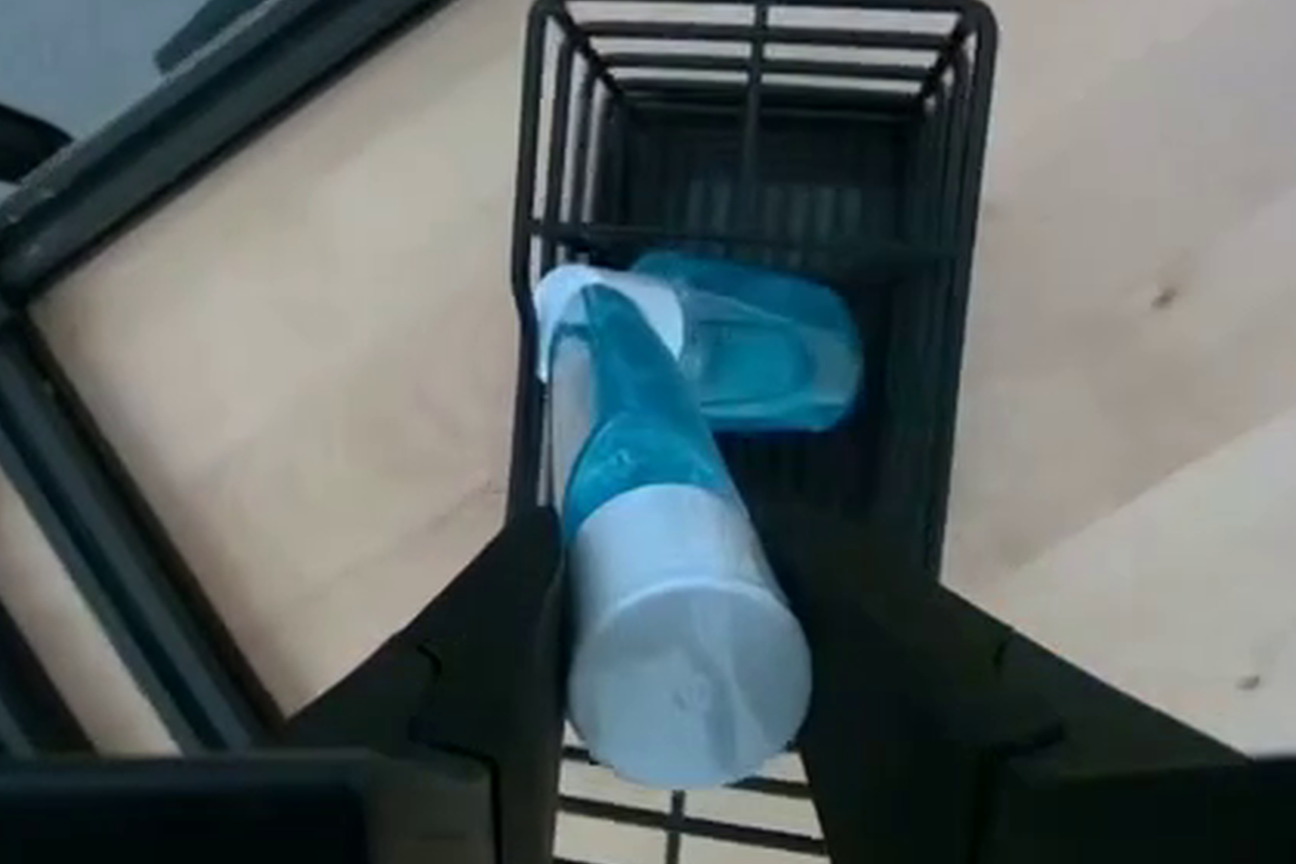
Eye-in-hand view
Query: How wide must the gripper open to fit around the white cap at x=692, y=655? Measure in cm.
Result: 1.9 centimetres
